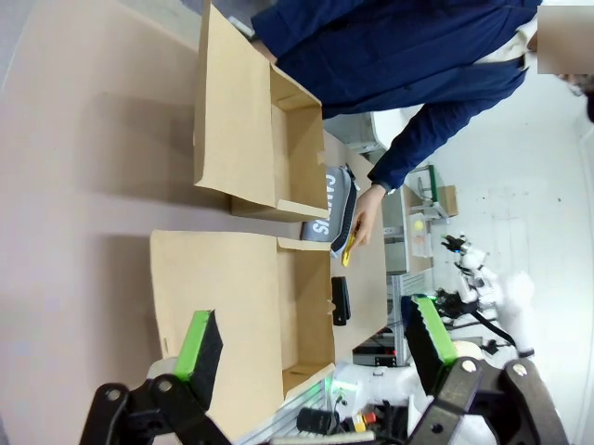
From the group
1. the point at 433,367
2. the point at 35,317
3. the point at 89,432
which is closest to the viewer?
the point at 89,432

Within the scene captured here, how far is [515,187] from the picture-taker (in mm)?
2884

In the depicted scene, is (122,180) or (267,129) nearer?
(122,180)

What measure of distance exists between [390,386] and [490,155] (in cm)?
297.0

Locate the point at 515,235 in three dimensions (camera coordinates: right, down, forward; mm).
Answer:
(2161, 75, 2844)

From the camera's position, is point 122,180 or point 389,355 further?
point 389,355

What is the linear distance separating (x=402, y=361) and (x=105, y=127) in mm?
2114

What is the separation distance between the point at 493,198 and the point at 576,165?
3.403 feet

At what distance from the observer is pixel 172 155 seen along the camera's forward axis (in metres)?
0.426

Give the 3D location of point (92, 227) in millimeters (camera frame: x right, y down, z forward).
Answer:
(-221, 0, 319)

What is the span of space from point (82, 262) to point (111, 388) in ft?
0.913

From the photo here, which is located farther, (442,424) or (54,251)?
(54,251)

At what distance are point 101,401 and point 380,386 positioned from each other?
1054 millimetres

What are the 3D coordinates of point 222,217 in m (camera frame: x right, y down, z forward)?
(-0.113, -0.015, 0.504)

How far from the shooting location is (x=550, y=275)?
2593mm

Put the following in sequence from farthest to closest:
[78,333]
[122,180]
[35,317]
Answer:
[122,180] > [78,333] > [35,317]

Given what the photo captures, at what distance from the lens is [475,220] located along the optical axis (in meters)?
3.087

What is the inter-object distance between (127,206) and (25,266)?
0.144 metres

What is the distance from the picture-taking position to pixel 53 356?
257mm

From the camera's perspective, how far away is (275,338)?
0.443 meters

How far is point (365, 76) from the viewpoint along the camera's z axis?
0.669 m

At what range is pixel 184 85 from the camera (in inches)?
17.64

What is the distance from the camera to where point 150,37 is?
393 millimetres
